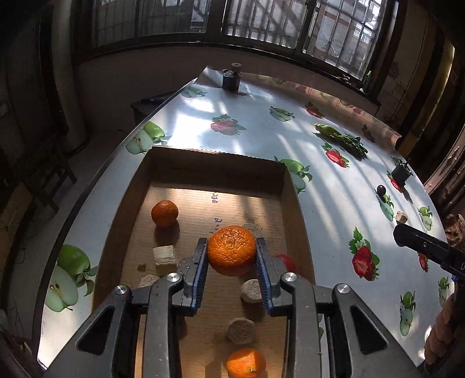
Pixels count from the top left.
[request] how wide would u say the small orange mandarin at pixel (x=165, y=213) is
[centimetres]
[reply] To grasp the small orange mandarin at pixel (x=165, y=213), the gripper must open about 2.8 cm.
